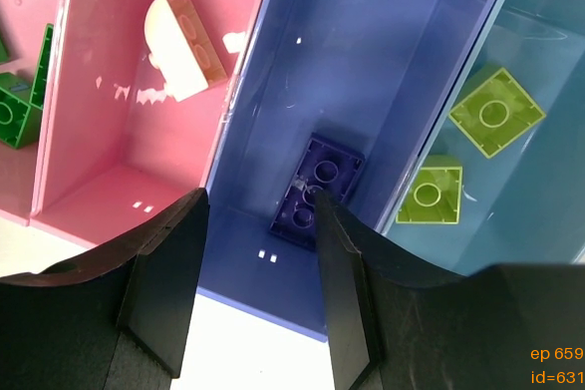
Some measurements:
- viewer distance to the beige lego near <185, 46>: 18.4 cm
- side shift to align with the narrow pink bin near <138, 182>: left: 7.8 cm
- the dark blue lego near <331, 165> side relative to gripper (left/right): right
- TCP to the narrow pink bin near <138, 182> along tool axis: 5.5 cm
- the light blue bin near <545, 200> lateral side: right
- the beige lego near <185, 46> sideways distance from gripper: left: 3.7 cm
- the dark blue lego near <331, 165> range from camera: 21.5 cm
